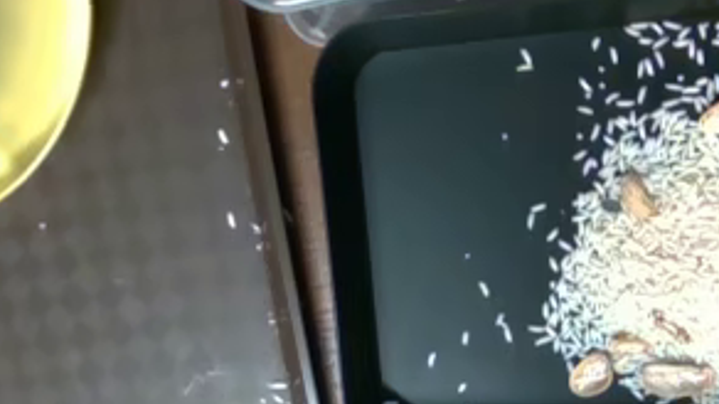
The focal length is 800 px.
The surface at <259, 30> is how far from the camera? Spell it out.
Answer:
Three hundred twenty-eight millimetres.
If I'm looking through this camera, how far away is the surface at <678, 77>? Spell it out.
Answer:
Three hundred eight millimetres.
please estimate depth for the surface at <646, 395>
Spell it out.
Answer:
Three hundred twenty-five millimetres.
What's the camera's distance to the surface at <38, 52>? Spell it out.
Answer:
Three hundred thirty-five millimetres.
